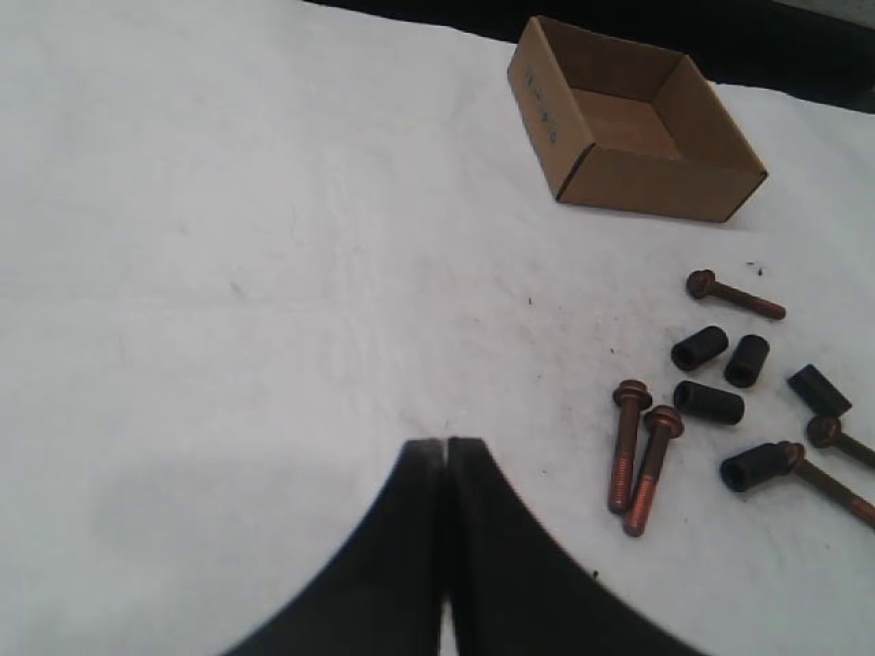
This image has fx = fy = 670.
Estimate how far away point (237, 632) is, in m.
0.234
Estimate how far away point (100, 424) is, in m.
0.264
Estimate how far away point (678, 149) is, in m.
0.558
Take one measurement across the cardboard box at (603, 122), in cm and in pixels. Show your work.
Real size ≈ 18.1 cm
Edges: (517, 100), (762, 164)
Apparent size = √((762 − 517)² + (164 − 100)²) = 253 px
